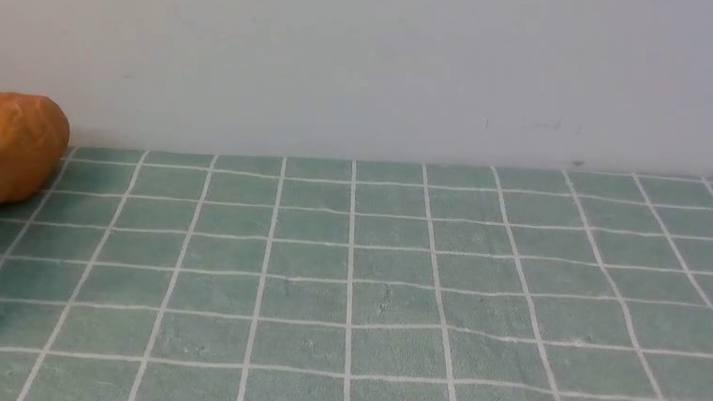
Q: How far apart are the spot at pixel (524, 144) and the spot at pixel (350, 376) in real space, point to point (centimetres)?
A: approx. 23.4 cm
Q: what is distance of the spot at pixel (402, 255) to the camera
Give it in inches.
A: approx. 17.3 in
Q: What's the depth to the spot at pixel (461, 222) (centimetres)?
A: approx. 47.4 cm
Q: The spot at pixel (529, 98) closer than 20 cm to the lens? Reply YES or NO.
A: NO
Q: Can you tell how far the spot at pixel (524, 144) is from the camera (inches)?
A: approx. 21.1 in
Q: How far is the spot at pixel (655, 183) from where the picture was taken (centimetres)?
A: approx. 52.8 cm
